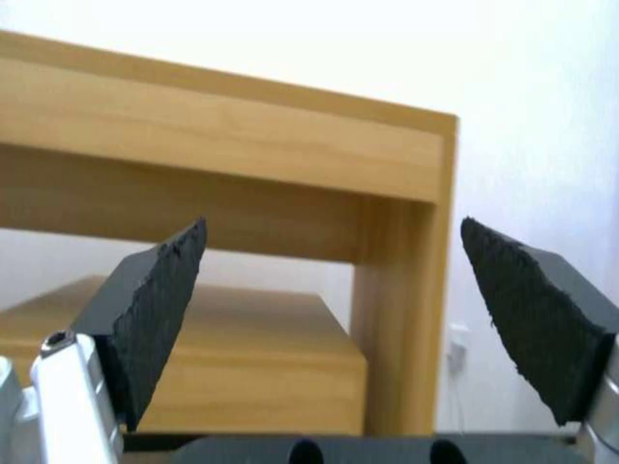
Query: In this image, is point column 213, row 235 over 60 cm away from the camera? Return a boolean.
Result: true
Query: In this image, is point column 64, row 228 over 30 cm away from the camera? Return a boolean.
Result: true
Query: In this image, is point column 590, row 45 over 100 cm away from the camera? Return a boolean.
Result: true
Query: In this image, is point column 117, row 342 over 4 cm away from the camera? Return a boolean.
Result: true
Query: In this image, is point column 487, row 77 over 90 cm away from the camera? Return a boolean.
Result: true
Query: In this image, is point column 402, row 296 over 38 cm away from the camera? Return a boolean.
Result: true
